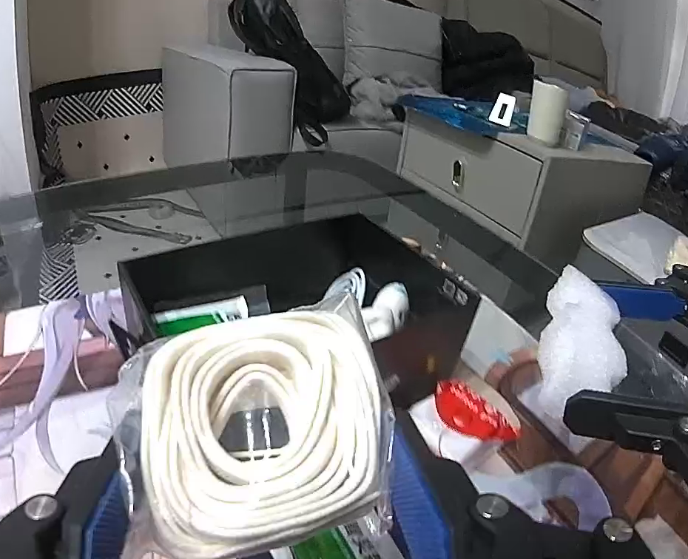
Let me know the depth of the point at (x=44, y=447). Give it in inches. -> Approx. 7.8 inches
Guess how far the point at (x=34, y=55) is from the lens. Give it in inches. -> Approx. 48.4 inches
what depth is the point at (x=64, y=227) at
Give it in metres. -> Approx. 0.410 metres
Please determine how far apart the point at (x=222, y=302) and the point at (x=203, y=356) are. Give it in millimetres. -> Approx. 167 millimetres
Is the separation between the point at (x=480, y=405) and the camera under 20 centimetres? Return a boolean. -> False
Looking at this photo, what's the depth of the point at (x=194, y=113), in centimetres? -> Approx. 126.6 centimetres
